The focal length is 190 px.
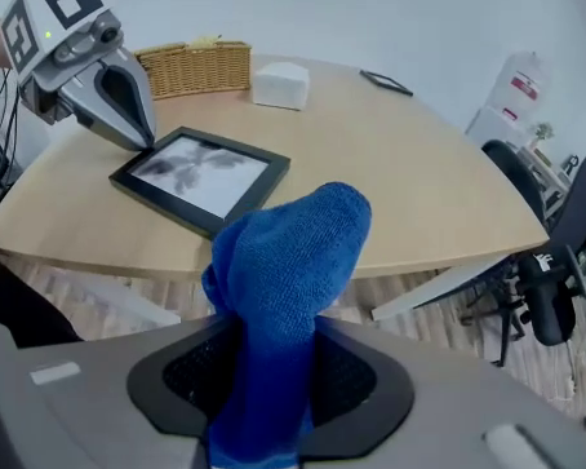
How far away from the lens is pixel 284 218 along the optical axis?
0.104 metres

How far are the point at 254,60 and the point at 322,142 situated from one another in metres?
0.655

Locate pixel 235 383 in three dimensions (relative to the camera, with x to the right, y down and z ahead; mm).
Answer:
(-30, 83, 91)

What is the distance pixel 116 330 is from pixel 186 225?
97.4cm

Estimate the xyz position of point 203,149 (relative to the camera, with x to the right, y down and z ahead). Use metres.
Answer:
(-0.095, -0.091, 0.183)

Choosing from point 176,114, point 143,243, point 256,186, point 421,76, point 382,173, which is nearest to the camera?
point 143,243

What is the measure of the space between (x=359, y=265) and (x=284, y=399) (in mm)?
102

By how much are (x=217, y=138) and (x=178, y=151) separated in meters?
0.046

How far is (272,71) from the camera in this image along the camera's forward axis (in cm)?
25.6

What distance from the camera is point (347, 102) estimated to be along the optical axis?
36.6cm

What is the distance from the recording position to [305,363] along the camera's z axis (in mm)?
87

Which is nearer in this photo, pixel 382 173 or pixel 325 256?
pixel 325 256

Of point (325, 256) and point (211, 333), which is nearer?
point (211, 333)

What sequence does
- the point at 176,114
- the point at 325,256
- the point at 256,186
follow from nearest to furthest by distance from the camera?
1. the point at 325,256
2. the point at 256,186
3. the point at 176,114

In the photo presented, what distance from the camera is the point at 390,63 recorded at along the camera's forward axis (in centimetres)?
72.0

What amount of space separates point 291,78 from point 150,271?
318mm

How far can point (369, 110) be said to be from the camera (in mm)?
357

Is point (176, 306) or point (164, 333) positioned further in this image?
point (176, 306)

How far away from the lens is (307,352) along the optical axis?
88 mm

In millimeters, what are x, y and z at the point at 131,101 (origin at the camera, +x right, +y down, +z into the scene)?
(-162, -133, 131)

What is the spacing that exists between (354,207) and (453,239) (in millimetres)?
156

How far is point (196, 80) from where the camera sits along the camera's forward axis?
0.278 m

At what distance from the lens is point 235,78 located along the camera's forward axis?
11.99 inches
